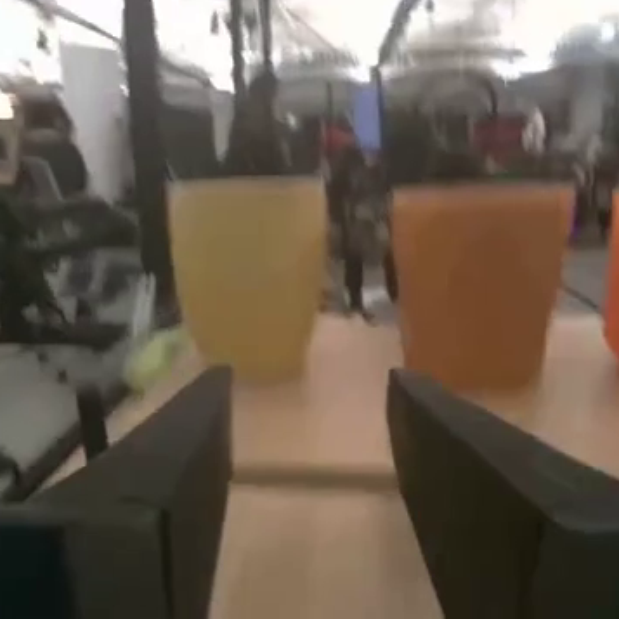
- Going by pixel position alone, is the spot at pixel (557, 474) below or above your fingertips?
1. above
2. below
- 2
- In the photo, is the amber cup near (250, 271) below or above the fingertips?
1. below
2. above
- 2
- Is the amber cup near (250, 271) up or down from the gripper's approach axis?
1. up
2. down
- 2
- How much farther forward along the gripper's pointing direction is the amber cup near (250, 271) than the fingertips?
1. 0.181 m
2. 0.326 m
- 1
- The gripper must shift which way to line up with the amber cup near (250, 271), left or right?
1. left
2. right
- 1
